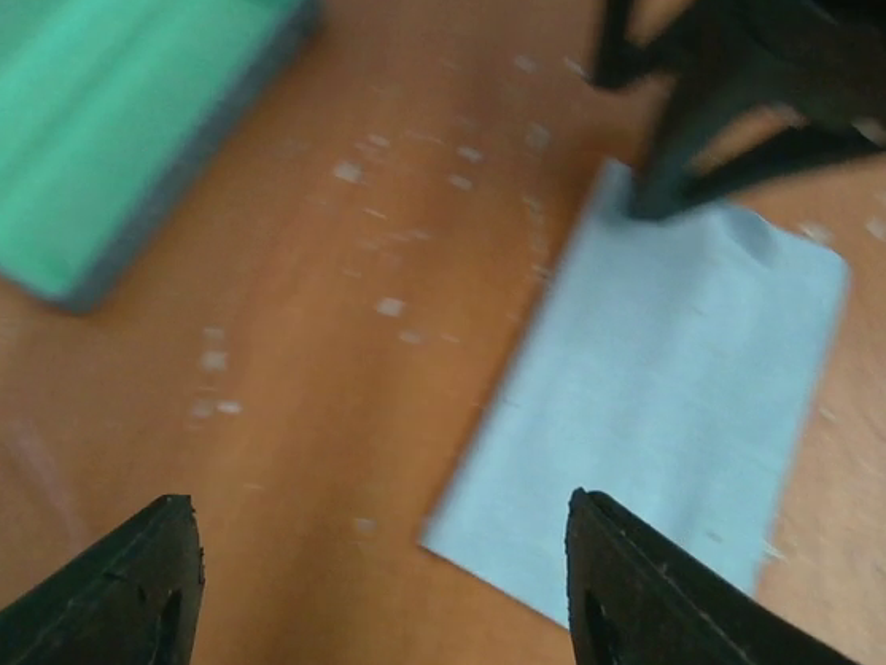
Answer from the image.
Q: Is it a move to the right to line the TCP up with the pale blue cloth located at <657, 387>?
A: yep
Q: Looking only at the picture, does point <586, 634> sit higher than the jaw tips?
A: nope
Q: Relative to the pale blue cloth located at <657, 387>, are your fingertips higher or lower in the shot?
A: lower
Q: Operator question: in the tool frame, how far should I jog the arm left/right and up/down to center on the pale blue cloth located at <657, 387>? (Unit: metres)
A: right by 0.080 metres, down by 0.025 metres
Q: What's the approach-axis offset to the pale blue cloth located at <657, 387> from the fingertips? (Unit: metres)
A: approx. 0.081 metres
